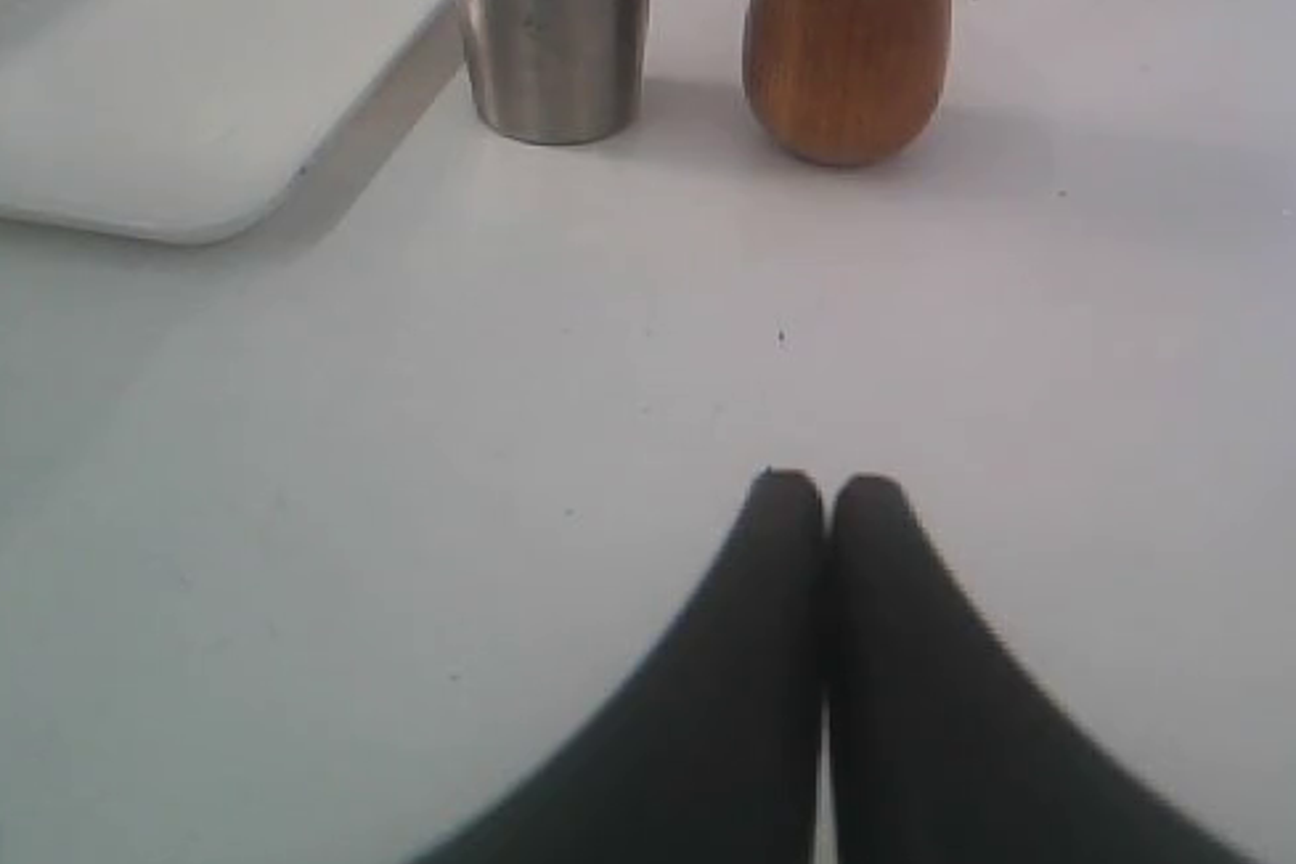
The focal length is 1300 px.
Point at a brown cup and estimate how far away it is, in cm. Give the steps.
Location: (849, 22)
Edges: (749, 25), (946, 50)
Apparent size = sqrt((946 - 749)^2 + (50 - 25)^2) = 199 px
Actual size: about 7.2 cm
Depth = focal length * actual size / apparent size = 1300 * 7.2 / 199 = 47.0 cm
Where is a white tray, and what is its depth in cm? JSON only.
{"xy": [170, 49], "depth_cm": 52.5}
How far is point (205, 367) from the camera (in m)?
0.376
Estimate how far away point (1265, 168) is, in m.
0.523
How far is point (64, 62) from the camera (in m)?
0.508
